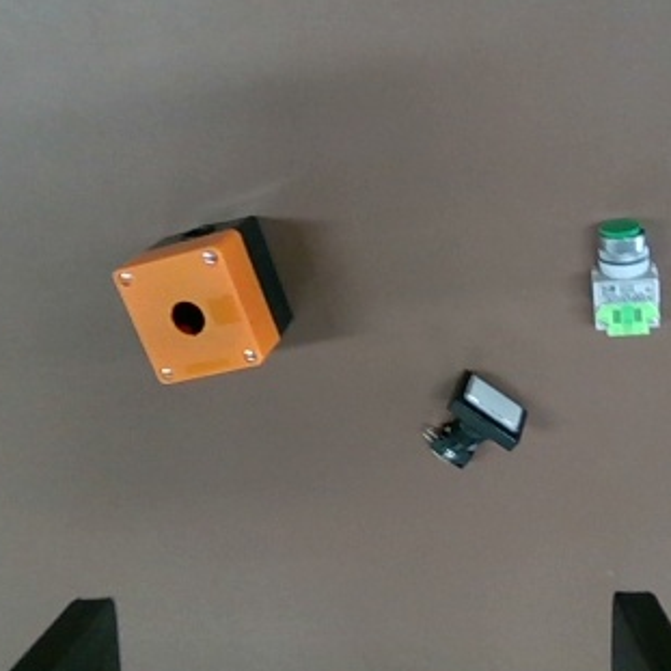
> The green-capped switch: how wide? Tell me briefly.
It's about 3.8 cm across.
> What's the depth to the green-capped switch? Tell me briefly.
It's 47.9 cm away.
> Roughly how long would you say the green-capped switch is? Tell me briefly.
About 6.8 cm, I think.
